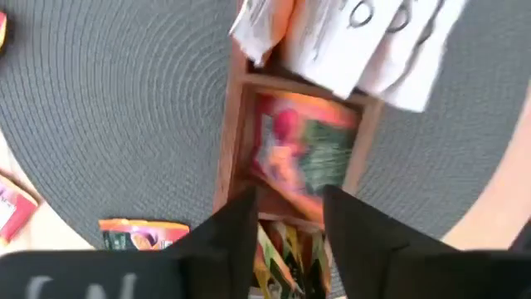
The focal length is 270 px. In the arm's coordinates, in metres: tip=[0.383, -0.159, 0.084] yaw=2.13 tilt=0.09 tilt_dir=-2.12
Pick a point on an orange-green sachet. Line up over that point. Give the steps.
Orange-green sachet: pixel (303, 154)
Where the gripper would land: (288, 161)
Gap right in the image ≈ 0.008 m
Gap up in the image ≈ 0.006 m
Image right, in the arm's axes = (cos(yaw), sin(yaw)) = (cos(2.13), sin(2.13)) = (-0.531, 0.848)
Image up, in the arm's axes = (-sin(yaw), cos(yaw)) = (-0.848, -0.531)
Move = gap right · image right + gap up · image up = 0.008 · (-0.531, 0.848) + 0.006 · (-0.848, -0.531) = (-0.009, 0.004) m
Goal = tip + move = (0.383, -0.159) + (-0.009, 0.004) = (0.374, -0.155) m
Length of the move = √((-0.009)² + 0.004²) = 0.010 m
Already lined up (within 0.02 m)? 0.010 < 0.02, so yes
